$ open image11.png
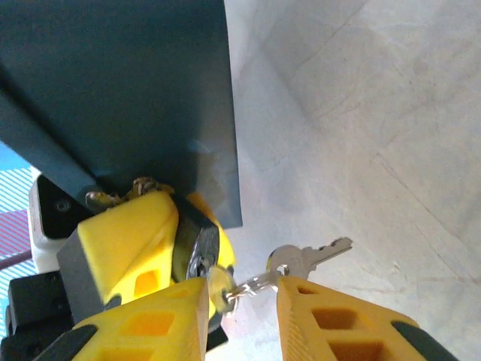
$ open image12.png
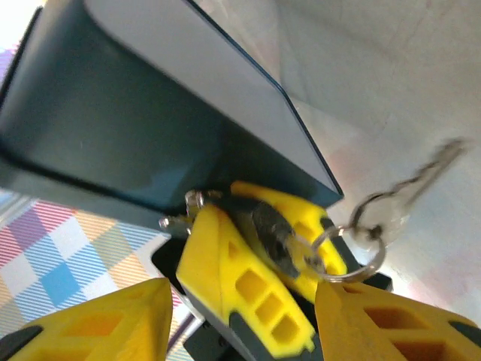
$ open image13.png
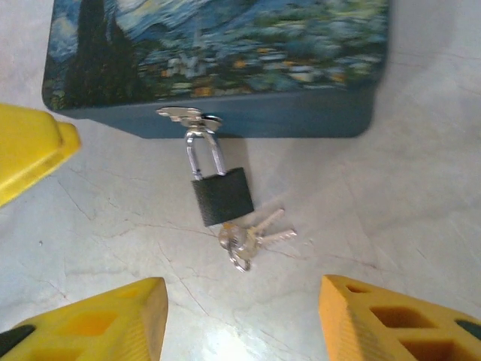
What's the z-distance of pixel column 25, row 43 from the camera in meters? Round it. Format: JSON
{"value_m": 0.30}
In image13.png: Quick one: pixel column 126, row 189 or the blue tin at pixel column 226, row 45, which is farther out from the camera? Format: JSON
{"value": "pixel column 126, row 189"}
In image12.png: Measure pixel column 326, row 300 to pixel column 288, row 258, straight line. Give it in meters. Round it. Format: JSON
{"value_m": 0.02}
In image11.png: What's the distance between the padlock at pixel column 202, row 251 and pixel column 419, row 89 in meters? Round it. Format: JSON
{"value_m": 0.10}
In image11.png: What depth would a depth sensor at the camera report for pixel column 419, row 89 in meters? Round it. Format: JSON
{"value_m": 0.11}
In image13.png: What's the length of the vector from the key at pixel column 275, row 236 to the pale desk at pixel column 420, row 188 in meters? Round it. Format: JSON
{"value_m": 0.08}
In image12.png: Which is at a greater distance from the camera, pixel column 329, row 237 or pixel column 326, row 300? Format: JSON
{"value": "pixel column 329, row 237"}
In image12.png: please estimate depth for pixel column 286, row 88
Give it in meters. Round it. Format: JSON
{"value_m": 0.25}
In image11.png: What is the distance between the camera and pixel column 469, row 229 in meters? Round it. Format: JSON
{"value_m": 0.10}
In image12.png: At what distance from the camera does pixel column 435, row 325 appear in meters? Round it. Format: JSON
{"value_m": 0.06}
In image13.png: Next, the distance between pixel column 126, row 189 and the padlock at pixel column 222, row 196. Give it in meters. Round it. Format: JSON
{"value_m": 0.10}
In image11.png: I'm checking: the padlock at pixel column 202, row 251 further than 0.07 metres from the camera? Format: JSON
{"value": true}
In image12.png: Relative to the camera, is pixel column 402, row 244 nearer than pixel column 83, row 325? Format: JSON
{"value": false}
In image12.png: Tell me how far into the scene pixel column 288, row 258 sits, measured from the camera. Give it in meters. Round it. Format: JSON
{"value_m": 0.10}
